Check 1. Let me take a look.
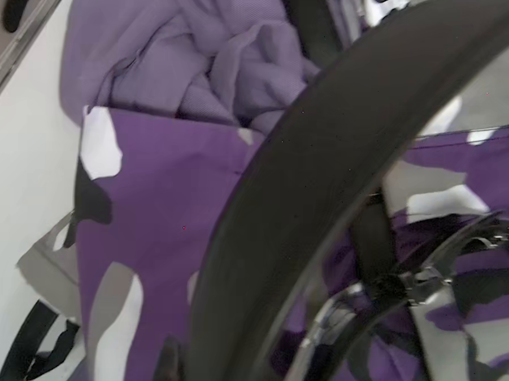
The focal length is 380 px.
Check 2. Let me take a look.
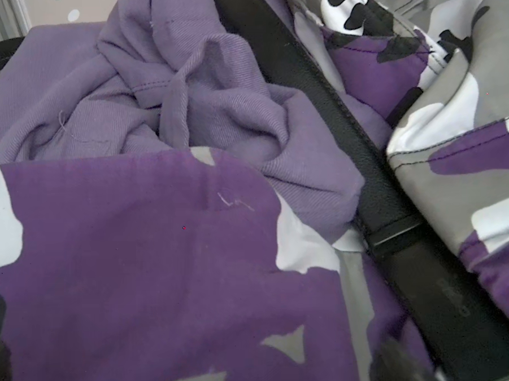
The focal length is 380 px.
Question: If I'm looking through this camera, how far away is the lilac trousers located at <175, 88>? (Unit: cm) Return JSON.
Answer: {"answer_cm": 21.8}

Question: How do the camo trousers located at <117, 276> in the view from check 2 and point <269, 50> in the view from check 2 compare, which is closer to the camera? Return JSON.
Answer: {"answer": "camo trousers located at <117, 276> in the view from check 2"}

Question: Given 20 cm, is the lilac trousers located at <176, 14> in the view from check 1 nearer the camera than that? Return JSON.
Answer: {"answer": false}

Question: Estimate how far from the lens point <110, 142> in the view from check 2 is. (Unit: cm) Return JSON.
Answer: {"answer_cm": 21.3}

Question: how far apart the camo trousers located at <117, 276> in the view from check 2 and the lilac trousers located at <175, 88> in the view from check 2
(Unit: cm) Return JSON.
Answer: {"answer_cm": 12.3}

